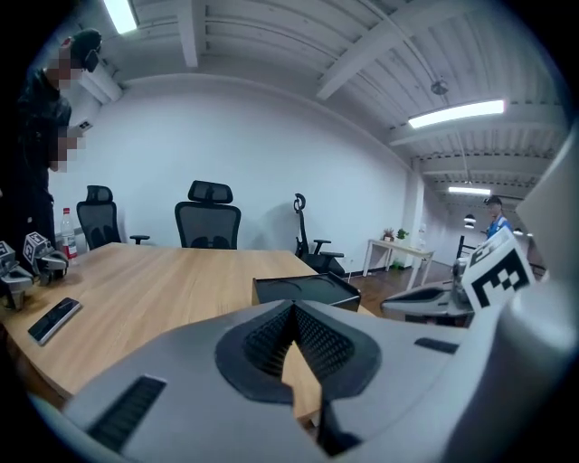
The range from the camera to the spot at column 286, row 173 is 62.4in.
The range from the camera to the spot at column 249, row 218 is 60.2in.
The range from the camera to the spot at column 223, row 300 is 13.2in.
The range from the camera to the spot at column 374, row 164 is 82.6in.
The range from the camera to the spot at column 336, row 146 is 69.3in.
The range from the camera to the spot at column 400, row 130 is 70.9in.
